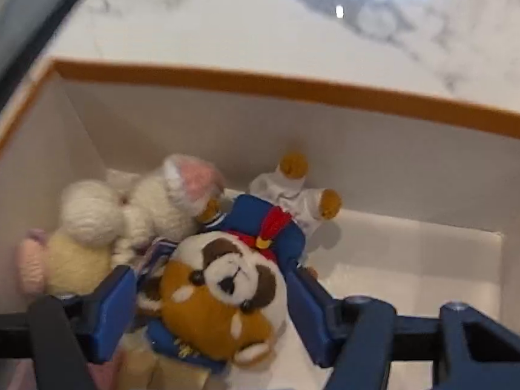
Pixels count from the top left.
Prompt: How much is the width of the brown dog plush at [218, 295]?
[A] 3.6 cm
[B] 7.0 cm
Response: [B] 7.0 cm

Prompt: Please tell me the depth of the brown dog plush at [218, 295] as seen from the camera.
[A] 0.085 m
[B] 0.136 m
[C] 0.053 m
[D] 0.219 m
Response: [D] 0.219 m

